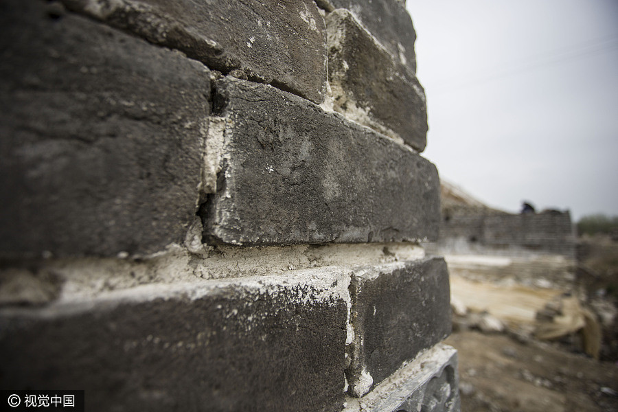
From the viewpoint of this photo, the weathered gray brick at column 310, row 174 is 30.5 cm away.
